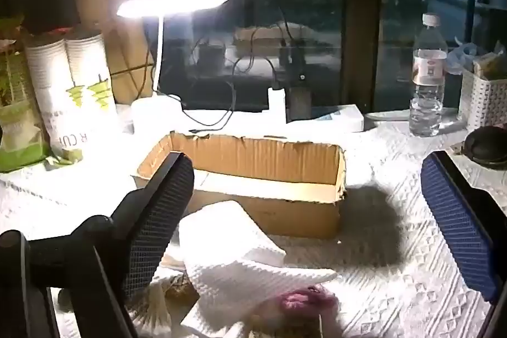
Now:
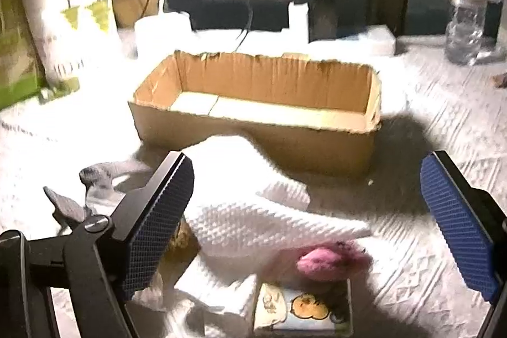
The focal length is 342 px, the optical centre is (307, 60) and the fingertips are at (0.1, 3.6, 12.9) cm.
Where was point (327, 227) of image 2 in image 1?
[301, 275]
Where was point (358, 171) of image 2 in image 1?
[328, 233]
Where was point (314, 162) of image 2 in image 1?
[290, 228]
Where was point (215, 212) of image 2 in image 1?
[212, 266]
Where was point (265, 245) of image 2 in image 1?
[253, 291]
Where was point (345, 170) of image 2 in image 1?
[317, 233]
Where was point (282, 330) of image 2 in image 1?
out of view
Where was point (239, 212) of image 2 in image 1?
[231, 267]
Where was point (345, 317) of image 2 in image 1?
out of view
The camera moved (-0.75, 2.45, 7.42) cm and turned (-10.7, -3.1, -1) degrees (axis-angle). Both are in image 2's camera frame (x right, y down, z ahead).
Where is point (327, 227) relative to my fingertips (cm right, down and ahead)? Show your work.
In image 1: (301, 275)
Lens distortion: too large to triangulate
Depth ≈ 20.6 cm
Right of the camera ≈ 1.3 cm
Down from the camera ≈ 11.0 cm
From the fingertips = (right, down, depth) - fingertips = (1.3, 11.0, 20.6) - (0.1, 3.6, 12.9) = (1.2, 7.4, 7.7) cm
Between the fingers? no
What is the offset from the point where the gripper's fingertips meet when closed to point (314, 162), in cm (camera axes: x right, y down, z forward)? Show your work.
In image 1: (290, 228)
Lens distortion: too large to triangulate
Depth ≈ 30.6 cm
Right of the camera ≈ 0.7 cm
Down from the camera ≈ 9.5 cm
From the fingertips = (right, down, depth) - fingertips = (0.7, 9.5, 30.6) - (0.1, 3.6, 12.9) = (0.6, 5.9, 17.7) cm
Between the fingers? no
